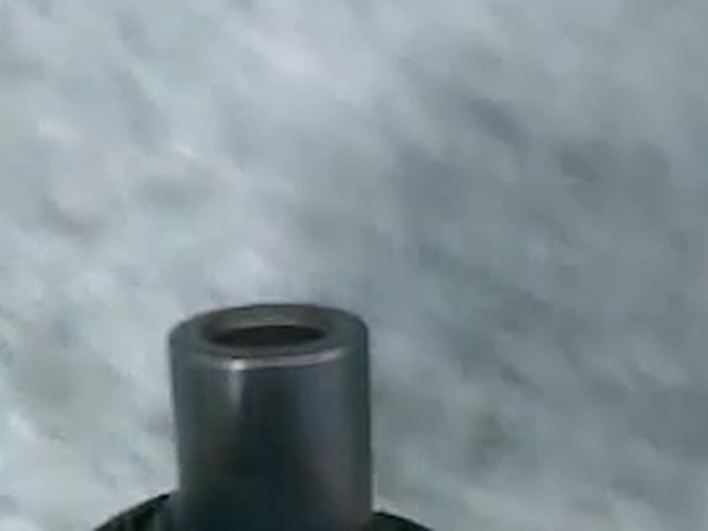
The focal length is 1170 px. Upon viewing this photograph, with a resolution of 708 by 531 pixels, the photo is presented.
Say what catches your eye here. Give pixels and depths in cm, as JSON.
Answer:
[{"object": "black sleeve", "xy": [272, 412], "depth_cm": 10.3}]

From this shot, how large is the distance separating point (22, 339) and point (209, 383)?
0.137 feet

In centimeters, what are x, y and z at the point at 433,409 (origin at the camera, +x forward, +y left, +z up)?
(13.8, -0.9, -1.7)

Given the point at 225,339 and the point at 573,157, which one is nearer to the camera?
the point at 225,339

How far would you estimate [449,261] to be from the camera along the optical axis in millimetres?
133

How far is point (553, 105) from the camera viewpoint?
0.129 m

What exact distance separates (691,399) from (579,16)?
46 mm

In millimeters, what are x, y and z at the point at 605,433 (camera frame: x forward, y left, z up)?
(138, -30, -20)

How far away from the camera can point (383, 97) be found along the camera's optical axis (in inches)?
5.07

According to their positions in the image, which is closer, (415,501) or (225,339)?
(225,339)

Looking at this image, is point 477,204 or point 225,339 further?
point 477,204

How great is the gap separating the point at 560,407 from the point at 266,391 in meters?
0.048

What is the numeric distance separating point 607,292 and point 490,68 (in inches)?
1.13

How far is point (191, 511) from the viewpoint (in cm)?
10.9

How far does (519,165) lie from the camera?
130 millimetres

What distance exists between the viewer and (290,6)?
12.6cm

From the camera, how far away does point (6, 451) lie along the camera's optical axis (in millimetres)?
140

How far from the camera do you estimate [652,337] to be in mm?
135
